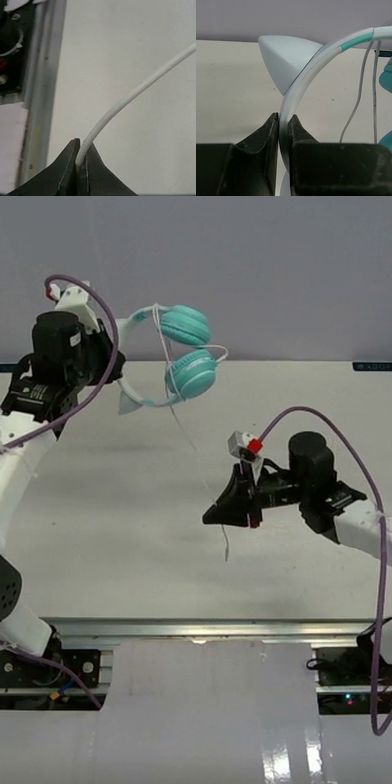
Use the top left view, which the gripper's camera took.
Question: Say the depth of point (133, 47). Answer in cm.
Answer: Estimated at 42.7 centimeters.

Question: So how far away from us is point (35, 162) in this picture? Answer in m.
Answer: I'd say 0.379 meters.

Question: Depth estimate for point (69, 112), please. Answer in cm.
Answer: 39.9 centimeters from the camera.

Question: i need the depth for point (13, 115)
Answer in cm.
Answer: Estimated at 42.8 centimeters.

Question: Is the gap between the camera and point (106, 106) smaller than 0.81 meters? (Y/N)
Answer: Y

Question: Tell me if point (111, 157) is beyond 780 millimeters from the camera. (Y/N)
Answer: N

